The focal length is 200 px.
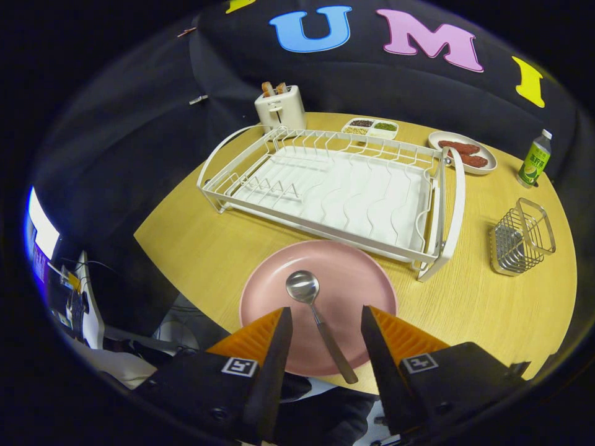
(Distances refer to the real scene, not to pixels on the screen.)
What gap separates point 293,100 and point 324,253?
45.4 cm

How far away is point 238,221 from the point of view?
0.372 m

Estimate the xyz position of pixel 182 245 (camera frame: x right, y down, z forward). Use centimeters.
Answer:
(-24.2, 5.0, 37.3)

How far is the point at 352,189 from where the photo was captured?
13.93 inches

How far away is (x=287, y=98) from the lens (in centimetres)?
43.3

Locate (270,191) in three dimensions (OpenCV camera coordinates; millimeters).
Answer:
(-55, -71, 398)

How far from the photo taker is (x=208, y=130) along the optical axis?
0.872 meters

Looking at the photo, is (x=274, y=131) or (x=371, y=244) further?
(x=274, y=131)

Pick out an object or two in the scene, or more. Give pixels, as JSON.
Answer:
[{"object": "wooden table", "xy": [501, 310]}]

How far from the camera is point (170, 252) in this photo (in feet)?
1.216

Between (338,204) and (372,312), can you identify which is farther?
(338,204)

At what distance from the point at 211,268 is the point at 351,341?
0.818ft

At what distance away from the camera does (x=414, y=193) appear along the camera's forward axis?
0.318m

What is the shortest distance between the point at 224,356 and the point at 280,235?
0.259 m

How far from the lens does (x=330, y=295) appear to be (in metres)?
0.238

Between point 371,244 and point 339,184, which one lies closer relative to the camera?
point 371,244

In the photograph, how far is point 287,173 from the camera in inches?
16.74

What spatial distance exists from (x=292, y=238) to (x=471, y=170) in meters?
0.424
